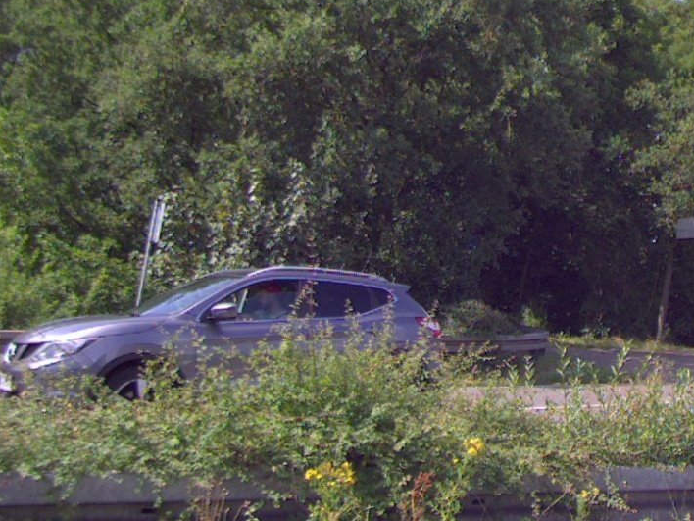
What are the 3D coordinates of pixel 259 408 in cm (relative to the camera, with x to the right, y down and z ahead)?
(-33, 56, 384)

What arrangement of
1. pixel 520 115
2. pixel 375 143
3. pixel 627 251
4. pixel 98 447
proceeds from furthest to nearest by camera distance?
pixel 627 251 → pixel 520 115 → pixel 375 143 → pixel 98 447

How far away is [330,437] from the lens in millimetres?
3586

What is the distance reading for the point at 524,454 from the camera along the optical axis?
3.79m

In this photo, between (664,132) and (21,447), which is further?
(664,132)

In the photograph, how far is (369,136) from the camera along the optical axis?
1874 cm

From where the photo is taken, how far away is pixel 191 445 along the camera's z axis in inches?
137

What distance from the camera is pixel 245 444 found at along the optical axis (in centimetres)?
365

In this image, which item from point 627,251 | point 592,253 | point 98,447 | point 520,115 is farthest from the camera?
point 627,251

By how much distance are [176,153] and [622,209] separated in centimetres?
1723

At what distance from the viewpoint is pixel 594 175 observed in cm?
3336

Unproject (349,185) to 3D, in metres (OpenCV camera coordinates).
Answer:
(0.10, -1.31, 18.07)

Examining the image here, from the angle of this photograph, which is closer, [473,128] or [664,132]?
[473,128]

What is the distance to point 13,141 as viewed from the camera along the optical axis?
27.5m

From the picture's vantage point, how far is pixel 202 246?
17.5 meters

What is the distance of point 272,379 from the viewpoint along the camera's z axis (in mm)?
3858

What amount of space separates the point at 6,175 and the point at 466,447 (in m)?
25.7

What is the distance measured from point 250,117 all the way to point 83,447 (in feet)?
58.2

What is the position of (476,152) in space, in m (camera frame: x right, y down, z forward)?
(3.29, -2.60, 24.15)

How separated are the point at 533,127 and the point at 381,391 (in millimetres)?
15192

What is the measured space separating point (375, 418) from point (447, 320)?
6.78m

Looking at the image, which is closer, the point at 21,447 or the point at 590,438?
the point at 21,447

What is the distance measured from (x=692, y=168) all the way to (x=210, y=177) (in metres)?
13.9
